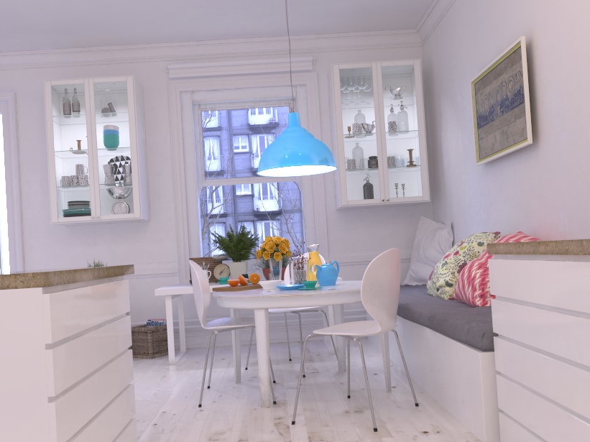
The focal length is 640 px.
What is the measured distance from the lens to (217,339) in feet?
19.9

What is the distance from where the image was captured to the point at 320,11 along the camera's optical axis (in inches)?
221

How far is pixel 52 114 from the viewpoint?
5740 millimetres

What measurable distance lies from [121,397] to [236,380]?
167 centimetres

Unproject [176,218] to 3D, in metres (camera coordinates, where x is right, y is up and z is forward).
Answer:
(-1.14, 0.02, 6.12)

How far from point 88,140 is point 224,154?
51.7 inches

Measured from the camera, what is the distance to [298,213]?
9530mm

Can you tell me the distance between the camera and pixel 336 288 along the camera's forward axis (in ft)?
12.0

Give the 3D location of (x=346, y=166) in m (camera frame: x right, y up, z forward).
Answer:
(0.47, 0.50, 5.82)

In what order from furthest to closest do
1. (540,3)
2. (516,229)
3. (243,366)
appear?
(243,366) > (516,229) > (540,3)

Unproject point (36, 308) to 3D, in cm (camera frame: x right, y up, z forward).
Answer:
(-76, -26, 185)

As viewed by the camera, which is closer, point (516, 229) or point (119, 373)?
point (119, 373)

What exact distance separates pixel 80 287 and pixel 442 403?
6.69 ft

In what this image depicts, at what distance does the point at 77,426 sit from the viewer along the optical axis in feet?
6.65

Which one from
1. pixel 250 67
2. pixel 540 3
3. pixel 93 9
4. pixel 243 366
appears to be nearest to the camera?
pixel 540 3

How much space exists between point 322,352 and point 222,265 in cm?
118

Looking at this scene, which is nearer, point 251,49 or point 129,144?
point 129,144

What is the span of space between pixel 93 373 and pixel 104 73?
4.49 meters

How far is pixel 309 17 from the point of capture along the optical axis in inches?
226

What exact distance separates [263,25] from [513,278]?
4.15 m

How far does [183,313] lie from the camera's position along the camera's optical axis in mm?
5761

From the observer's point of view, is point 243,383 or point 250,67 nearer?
point 243,383

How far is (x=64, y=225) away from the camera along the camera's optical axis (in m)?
5.97
